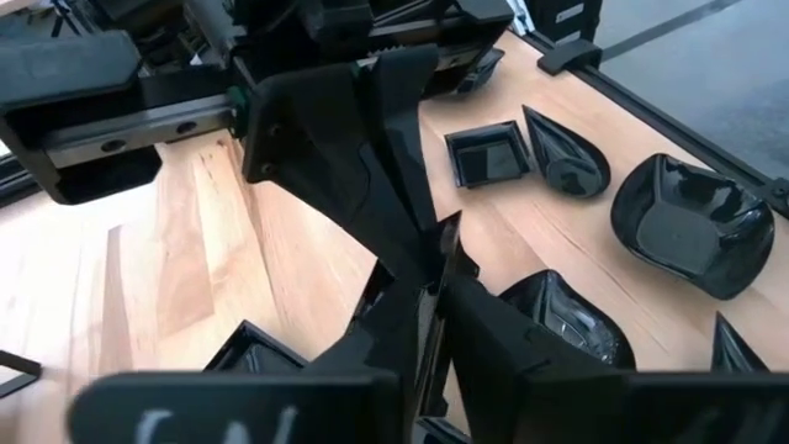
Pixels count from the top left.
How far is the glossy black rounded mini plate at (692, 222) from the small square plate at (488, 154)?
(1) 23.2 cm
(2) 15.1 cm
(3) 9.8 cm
2
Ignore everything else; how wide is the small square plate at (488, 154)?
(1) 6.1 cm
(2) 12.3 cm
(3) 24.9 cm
1
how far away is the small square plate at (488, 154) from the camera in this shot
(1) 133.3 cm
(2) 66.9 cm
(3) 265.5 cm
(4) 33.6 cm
4
